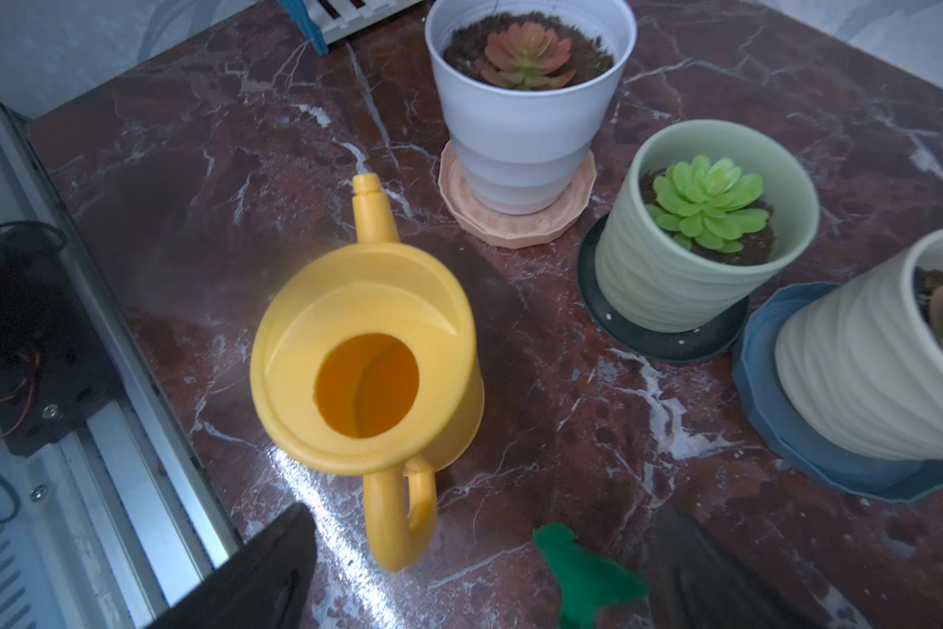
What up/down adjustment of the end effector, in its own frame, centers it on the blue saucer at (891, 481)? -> 10 centimeters down
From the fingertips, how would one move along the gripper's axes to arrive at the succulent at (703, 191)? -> 13 centimeters right; 6 centimeters up; 15 centimeters forward
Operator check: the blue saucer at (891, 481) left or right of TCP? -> Right
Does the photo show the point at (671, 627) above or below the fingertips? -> Below
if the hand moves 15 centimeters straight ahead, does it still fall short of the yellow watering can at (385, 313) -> No
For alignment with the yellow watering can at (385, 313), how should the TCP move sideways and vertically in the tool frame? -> 4 centimeters left; 2 centimeters up
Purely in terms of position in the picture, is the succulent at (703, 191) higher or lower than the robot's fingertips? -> Higher
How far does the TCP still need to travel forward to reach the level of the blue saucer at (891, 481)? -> Roughly 10 centimeters
